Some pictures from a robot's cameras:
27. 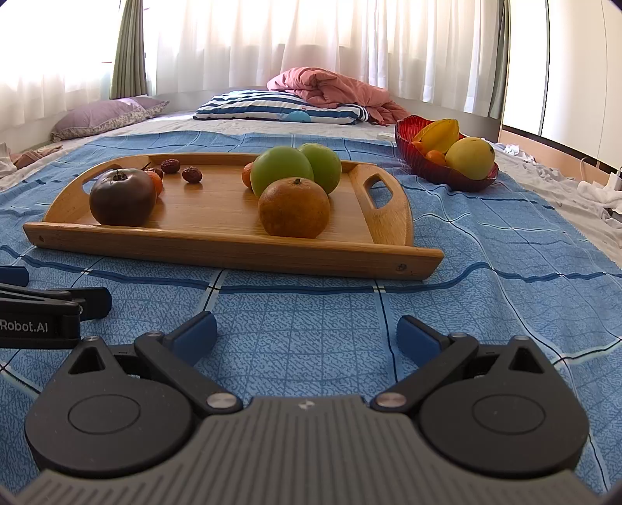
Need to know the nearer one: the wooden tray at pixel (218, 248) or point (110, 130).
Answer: The wooden tray at pixel (218, 248).
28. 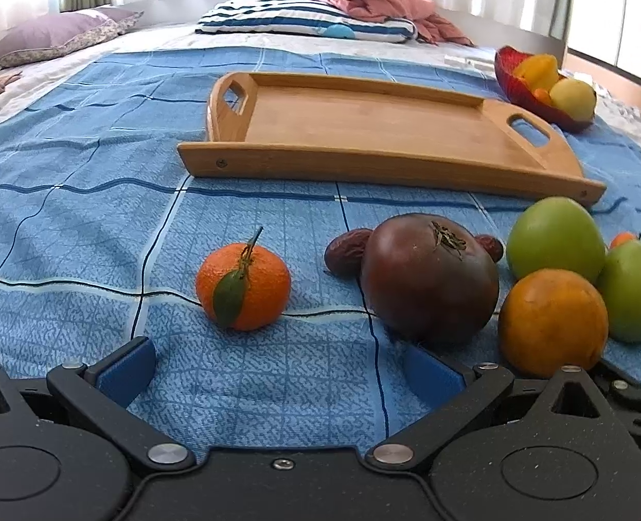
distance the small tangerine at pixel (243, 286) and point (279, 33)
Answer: 115 centimetres.
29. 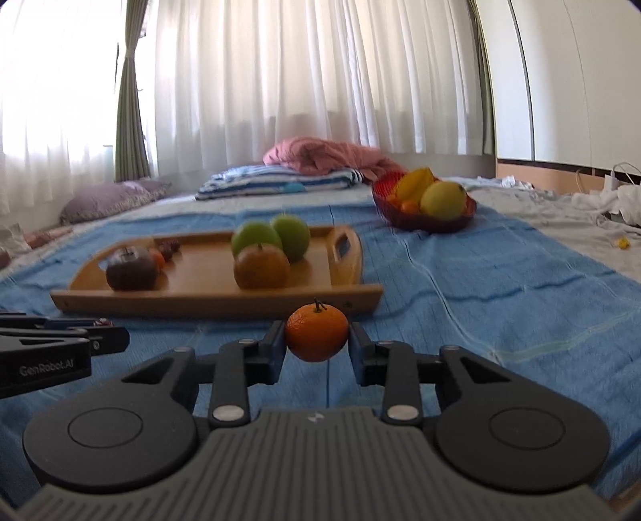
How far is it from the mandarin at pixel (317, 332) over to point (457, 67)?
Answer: 201 centimetres.
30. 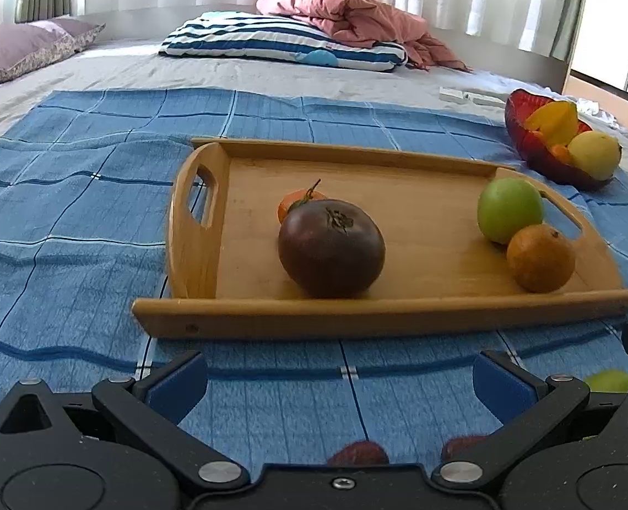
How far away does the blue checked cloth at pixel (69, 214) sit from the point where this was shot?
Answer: 29 centimetres.
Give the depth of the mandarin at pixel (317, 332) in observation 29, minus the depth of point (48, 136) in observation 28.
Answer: -19 centimetres.
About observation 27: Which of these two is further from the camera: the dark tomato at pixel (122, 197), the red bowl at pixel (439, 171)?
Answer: The red bowl.
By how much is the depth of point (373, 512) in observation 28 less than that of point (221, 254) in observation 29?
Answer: 36 centimetres.
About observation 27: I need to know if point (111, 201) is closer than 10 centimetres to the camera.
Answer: No.
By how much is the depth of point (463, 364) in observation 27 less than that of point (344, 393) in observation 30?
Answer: 13 centimetres.
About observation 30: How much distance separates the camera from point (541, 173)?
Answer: 53 centimetres.
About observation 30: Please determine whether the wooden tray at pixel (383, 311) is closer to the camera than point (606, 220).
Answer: Yes.
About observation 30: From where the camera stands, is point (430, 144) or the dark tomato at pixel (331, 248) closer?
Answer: The dark tomato at pixel (331, 248).
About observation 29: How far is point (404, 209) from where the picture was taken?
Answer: 52 centimetres.
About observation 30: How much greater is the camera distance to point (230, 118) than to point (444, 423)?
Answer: 33 centimetres.
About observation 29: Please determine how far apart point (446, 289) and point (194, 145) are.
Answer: 180 centimetres.
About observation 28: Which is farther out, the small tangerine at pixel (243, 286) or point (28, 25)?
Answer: Point (28, 25).
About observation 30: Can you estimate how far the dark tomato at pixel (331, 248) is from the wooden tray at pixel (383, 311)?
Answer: 5 centimetres.
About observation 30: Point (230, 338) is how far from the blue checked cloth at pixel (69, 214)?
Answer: 19 centimetres.
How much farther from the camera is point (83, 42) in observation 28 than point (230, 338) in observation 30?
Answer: 75 centimetres.
